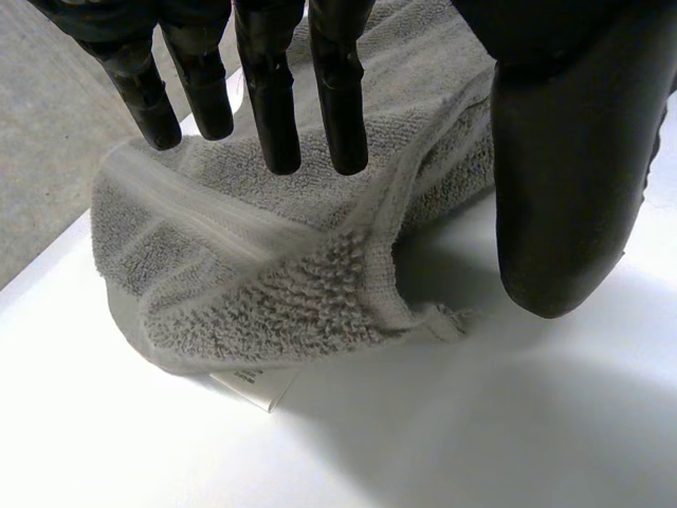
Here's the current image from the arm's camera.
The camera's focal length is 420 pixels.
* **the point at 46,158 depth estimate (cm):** 58.0
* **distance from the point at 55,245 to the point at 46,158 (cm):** 12.3
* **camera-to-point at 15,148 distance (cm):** 55.8
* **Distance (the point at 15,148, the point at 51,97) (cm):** 8.5
